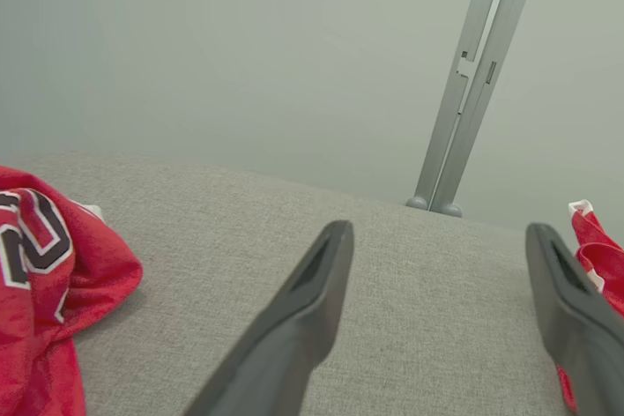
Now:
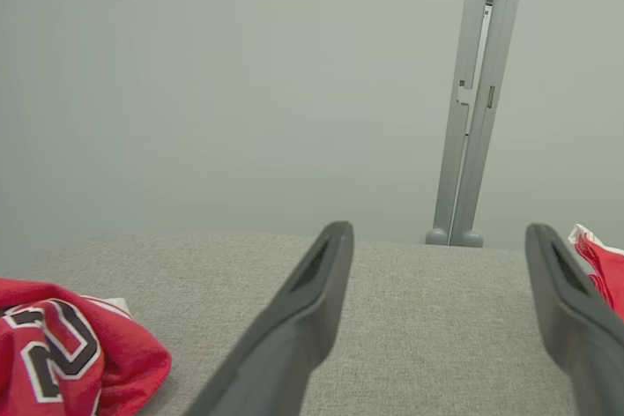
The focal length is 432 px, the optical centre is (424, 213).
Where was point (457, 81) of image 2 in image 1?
[460, 52]
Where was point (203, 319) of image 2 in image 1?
[177, 241]
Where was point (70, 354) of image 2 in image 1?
[41, 247]
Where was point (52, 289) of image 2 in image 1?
[30, 179]
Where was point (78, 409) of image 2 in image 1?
[43, 304]
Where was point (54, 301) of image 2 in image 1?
[31, 191]
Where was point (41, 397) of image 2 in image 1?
[9, 280]
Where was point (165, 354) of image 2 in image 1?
[137, 265]
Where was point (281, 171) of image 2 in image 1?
[270, 115]
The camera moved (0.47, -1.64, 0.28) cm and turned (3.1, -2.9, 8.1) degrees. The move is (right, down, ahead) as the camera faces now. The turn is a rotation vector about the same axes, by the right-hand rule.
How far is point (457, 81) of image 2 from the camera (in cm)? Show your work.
In image 1: (460, 52)
Lens distortion: small
With the camera's turn undone = (460, 52) rotated by (-3.1, 2.9, -8.1) degrees = (460, 73)
Shift in y = 73 - 81 = -8 px, too small to triangulate
Estimated depth ≈ 68.2 cm
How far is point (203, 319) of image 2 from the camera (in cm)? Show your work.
In image 1: (177, 241)
Lens distortion: small
With the camera's turn undone = (177, 241) rotated by (-3.1, 2.9, -8.1) degrees = (211, 296)
Shift in y = 296 - 319 = -23 px
Pixels from centre = 296 - 213 = 83 px
Depth = (focal length * move down - pixels from centre * move ahead) / shift = (432 * (-1.64) - 83 * 0.28) / (-23) = (-708.48 - 23.24) / (-23) = -731.72 / (-23) = 31.8 cm
